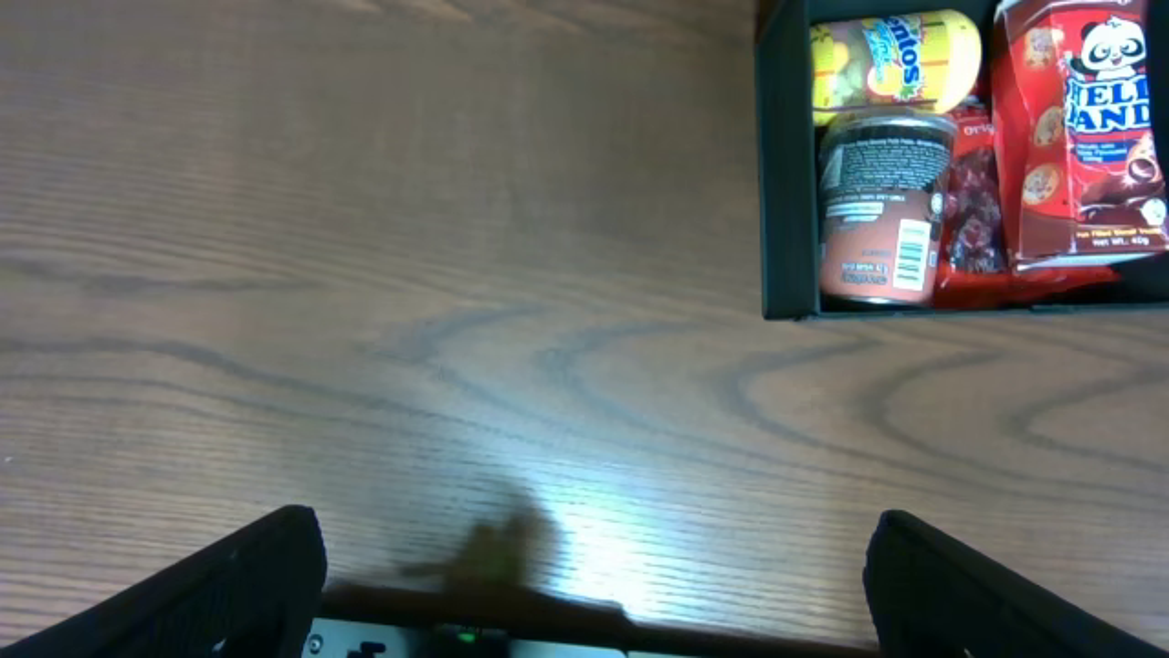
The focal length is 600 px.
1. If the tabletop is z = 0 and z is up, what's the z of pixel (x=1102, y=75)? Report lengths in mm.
82 millimeters
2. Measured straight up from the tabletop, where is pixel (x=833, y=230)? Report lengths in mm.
55 millimeters
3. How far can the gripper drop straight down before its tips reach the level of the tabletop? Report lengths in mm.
289 millimeters
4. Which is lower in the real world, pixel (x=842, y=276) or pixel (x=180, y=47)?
pixel (x=180, y=47)
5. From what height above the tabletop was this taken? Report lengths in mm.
384 millimeters
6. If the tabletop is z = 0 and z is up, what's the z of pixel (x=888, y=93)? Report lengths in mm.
54 millimeters
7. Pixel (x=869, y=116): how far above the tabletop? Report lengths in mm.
60 millimeters
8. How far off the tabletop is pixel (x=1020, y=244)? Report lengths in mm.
66 millimeters
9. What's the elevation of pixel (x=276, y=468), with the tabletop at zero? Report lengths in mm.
0 millimeters
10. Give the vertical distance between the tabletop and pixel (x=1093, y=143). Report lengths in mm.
82 millimeters
